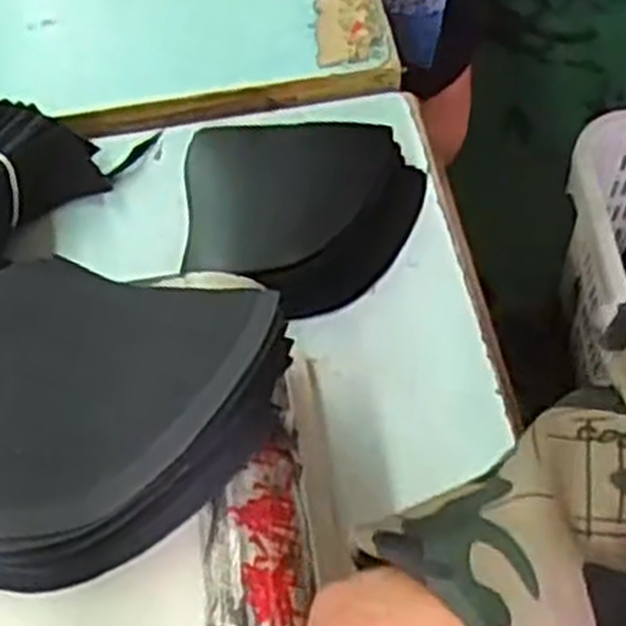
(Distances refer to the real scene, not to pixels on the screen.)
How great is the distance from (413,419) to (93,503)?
26.1 cm

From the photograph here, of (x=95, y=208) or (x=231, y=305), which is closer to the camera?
(x=231, y=305)

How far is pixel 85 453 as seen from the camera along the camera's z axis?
38.1cm

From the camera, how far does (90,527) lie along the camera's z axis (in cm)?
37.7

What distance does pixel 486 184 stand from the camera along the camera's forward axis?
66.47 inches

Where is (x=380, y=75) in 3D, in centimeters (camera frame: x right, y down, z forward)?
(5.0, -17.5, 70.2)

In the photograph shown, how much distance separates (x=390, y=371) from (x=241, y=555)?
0.223 meters

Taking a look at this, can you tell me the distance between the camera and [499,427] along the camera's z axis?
1.908ft

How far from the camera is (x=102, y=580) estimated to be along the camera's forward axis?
0.400m

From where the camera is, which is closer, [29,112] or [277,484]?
[277,484]

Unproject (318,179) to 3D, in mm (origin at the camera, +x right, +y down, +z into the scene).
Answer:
(3, -83, 594)

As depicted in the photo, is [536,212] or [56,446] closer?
[56,446]

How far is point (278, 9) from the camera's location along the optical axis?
0.733 metres

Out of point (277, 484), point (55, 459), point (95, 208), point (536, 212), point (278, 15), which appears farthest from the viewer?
point (536, 212)

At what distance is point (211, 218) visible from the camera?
1.984ft

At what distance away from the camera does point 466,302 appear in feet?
2.041

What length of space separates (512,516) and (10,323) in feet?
0.730

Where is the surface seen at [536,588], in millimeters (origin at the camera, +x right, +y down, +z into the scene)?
(66, 82, 295)

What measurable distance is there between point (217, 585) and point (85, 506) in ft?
0.216

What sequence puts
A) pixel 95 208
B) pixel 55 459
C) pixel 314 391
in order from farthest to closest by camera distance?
pixel 95 208, pixel 314 391, pixel 55 459

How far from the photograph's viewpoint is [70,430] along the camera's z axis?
38.5 cm

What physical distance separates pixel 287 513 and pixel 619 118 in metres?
0.936

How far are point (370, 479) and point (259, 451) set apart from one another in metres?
0.156
